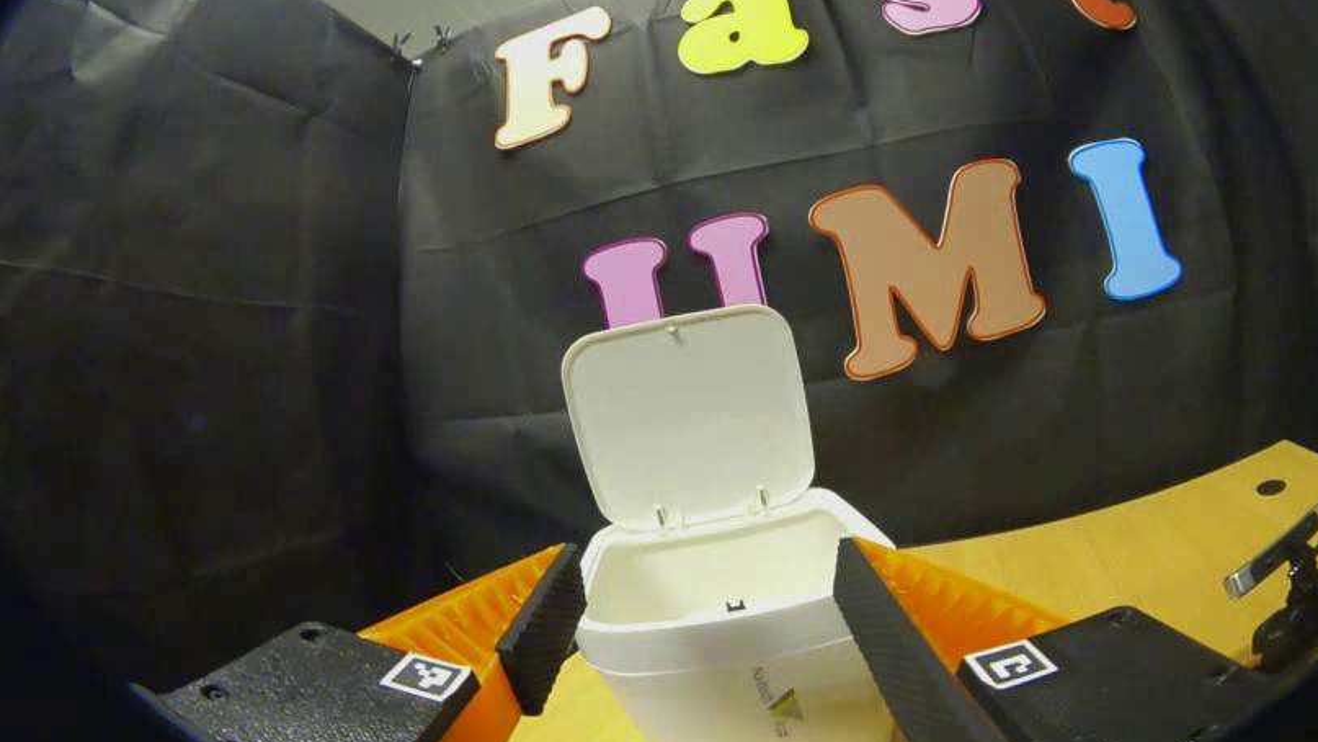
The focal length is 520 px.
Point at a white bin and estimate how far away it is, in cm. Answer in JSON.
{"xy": [722, 656], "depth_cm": 22.8}
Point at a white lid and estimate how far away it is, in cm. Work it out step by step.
Location: (685, 389)
Opposite edges: (577, 441), (804, 395)
Size in pixels = √((804 − 577)² + (441 − 395)²) = 232 px
True size ≈ 18.8 cm
Distance = focal length × true size ÷ size in pixels = 520 × 18.8 ÷ 232 = 42.1 cm
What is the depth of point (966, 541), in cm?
61.9
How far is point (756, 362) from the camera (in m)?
0.40
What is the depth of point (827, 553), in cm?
37.8
